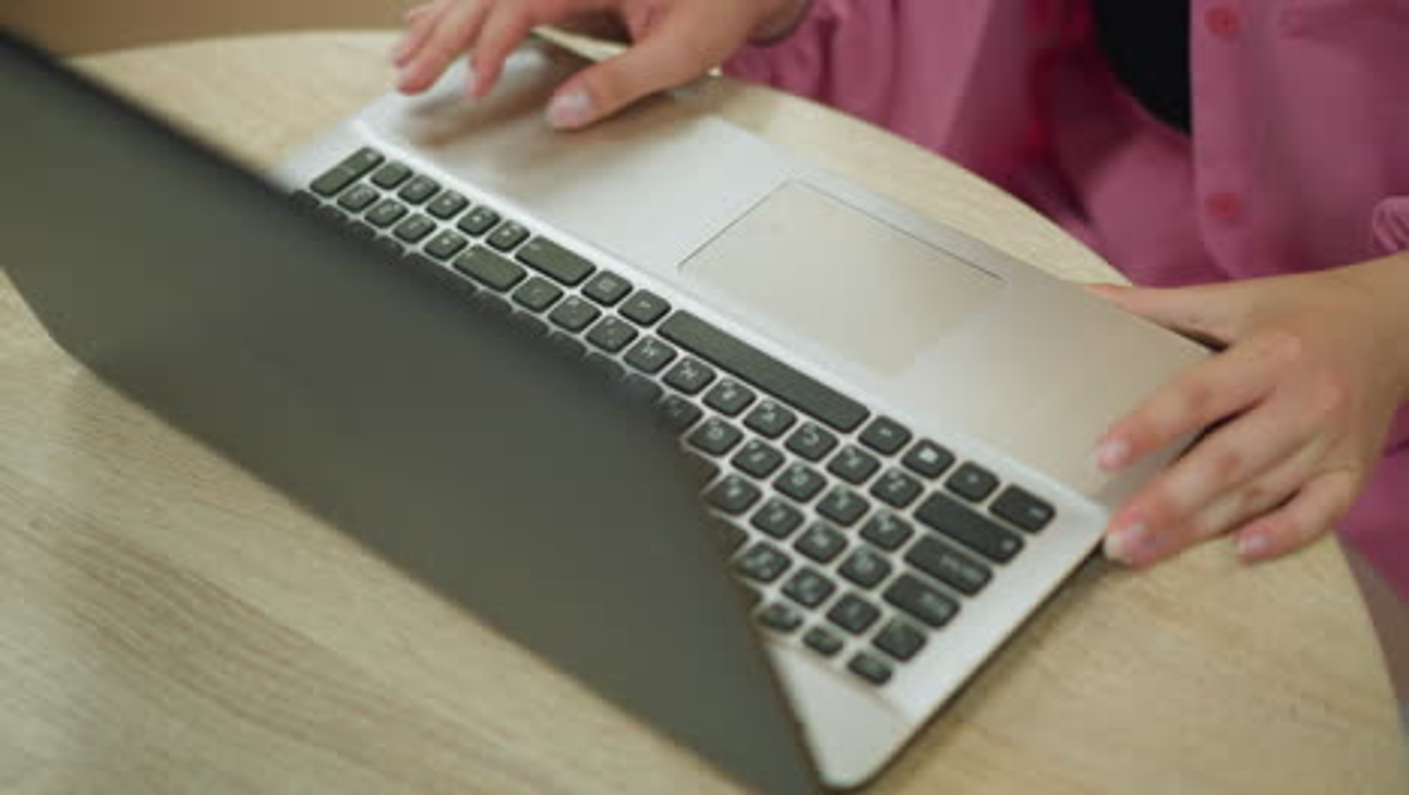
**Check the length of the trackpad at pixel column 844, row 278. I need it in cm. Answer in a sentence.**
I make the trackpad at pixel column 844, row 278 about 11.6 cm.

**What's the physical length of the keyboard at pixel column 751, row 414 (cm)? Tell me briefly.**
close to 29.4 cm

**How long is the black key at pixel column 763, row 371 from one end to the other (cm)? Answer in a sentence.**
My estimate is 8.7 cm.

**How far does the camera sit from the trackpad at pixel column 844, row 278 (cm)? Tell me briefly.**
About 95.1 cm from the camera.

